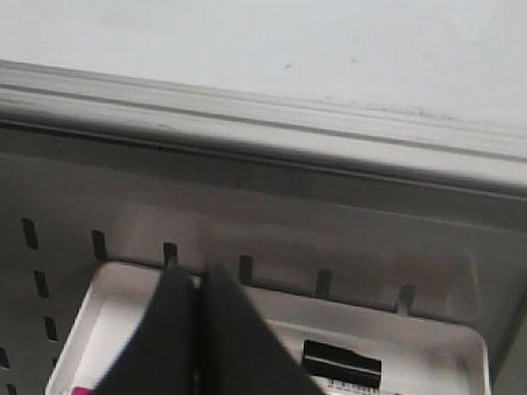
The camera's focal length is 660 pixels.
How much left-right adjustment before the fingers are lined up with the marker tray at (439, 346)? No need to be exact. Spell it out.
right by one hundred twenty-five millimetres

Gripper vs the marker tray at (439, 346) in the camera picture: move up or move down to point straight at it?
down

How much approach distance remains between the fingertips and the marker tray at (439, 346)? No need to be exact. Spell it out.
one hundred eighty-three millimetres

